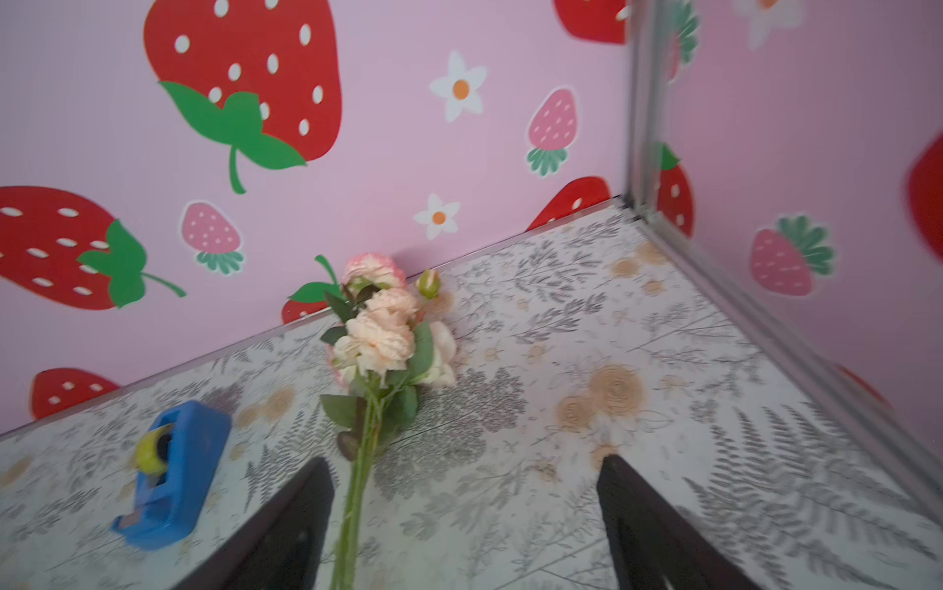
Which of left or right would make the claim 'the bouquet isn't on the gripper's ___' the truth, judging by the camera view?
right
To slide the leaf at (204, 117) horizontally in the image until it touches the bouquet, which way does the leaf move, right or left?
right
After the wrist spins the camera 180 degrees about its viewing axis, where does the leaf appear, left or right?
right
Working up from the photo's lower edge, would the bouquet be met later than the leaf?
no
